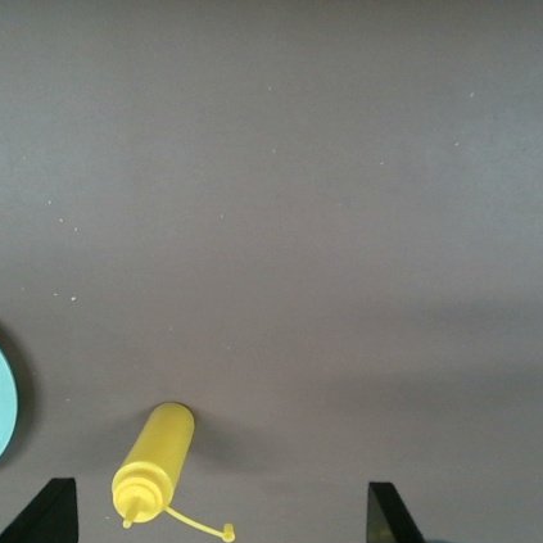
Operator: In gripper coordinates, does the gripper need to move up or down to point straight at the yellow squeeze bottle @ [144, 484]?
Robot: Down
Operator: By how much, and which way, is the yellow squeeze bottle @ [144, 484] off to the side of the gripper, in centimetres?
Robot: 7.4 centimetres left
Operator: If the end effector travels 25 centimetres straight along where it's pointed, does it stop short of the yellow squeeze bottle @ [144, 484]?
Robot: No
